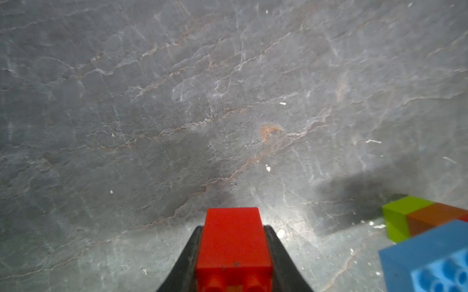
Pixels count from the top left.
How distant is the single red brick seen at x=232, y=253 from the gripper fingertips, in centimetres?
2.5 cm
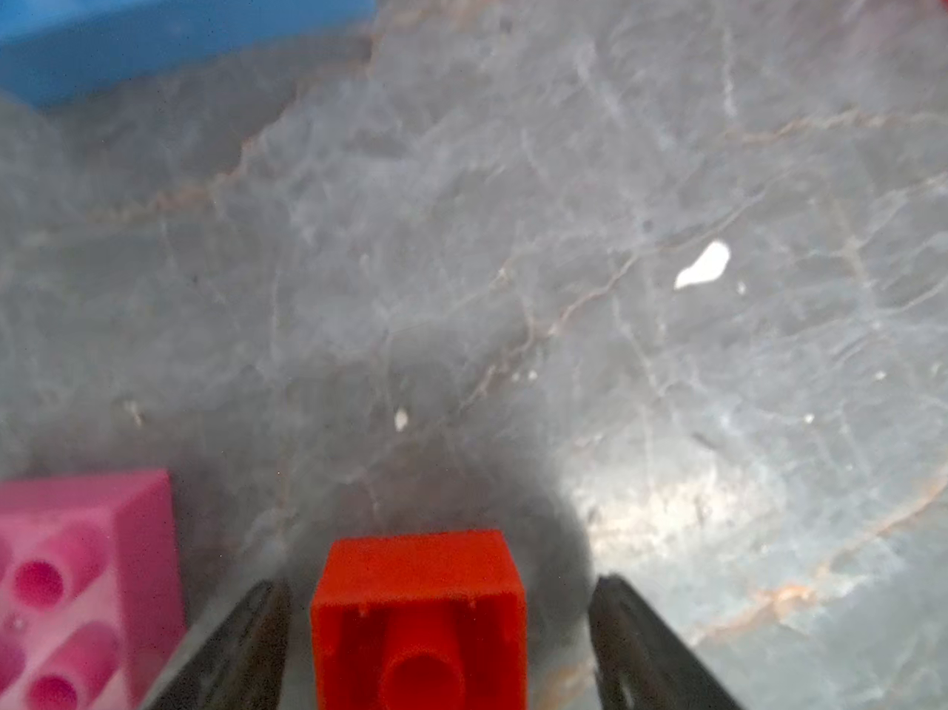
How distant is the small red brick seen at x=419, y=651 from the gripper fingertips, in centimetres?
2.2 cm
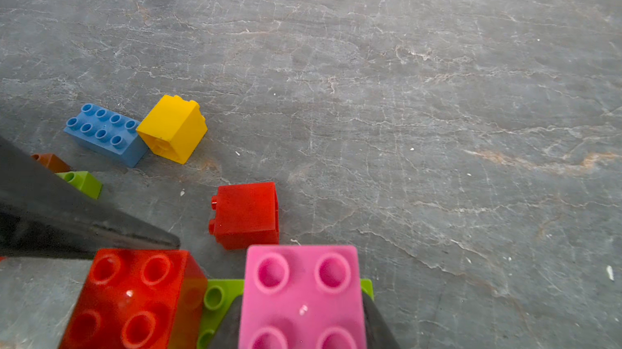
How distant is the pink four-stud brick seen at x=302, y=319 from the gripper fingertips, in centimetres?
2.9 cm
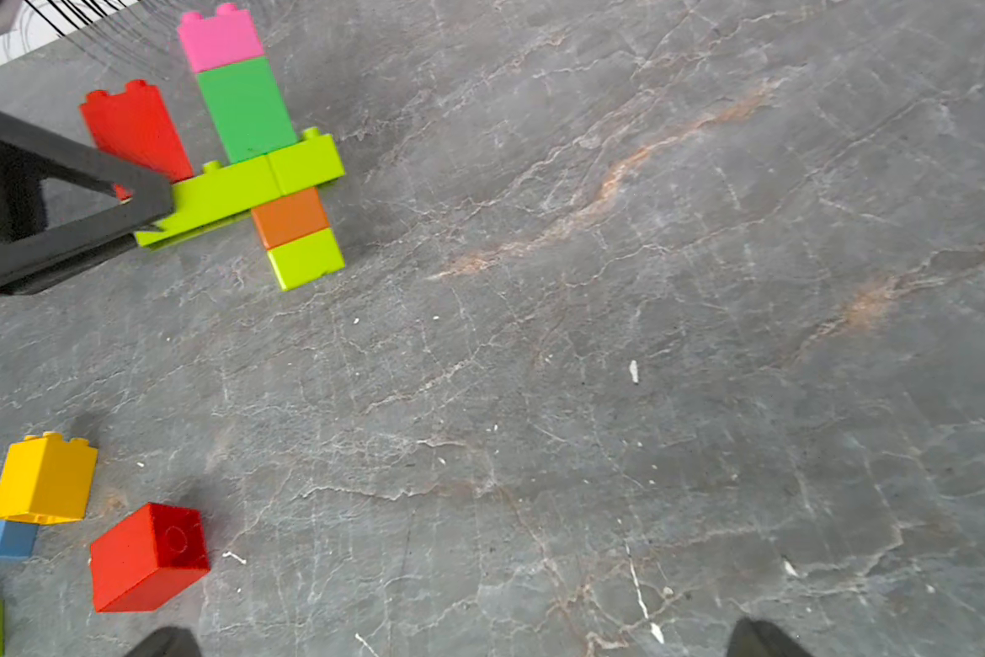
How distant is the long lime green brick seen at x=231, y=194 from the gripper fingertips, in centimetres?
21.8 cm
